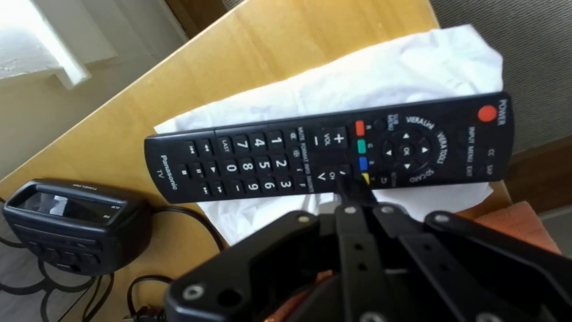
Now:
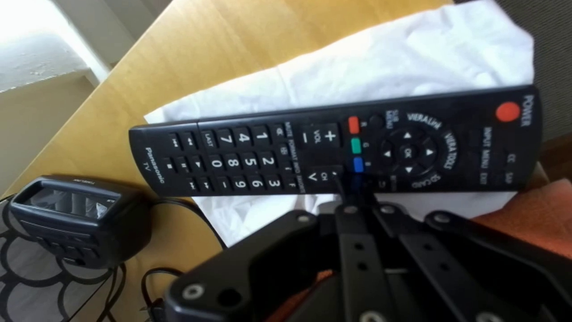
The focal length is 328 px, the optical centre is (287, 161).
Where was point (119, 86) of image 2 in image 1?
[139, 98]
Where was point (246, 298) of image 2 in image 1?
on the gripper
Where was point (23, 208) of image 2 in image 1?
[20, 213]
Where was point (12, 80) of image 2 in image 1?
out of view
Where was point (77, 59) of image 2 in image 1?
[49, 57]
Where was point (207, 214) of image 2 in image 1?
[212, 220]
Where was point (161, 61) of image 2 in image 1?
[186, 78]
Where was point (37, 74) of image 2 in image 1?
[7, 71]
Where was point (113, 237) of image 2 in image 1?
[118, 243]
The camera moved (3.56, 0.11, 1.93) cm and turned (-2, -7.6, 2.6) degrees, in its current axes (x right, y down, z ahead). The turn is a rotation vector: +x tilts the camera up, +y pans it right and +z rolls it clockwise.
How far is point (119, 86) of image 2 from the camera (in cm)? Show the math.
In image 1: (139, 98)
Lens distortion: small
With the camera's turn undone = (139, 98) rotated by (2, 7.6, -2.6) degrees = (185, 95)
Disparity in x = 185 - 119 = 66 px
Pixels from centre = 185 - 287 = -102 px
Depth = (focal length × move right - pixels from centre × move ahead) / disparity = (328 × 3.56 - (-102) × 1.93) / 66 = (1167.68 - (-196.86)) / 66 = 1364.54 / 66 = 20.7 cm
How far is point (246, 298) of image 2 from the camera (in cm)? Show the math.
In image 1: it moves with the camera, so can't triangulate
Depth by eye ≈ 8.7 cm
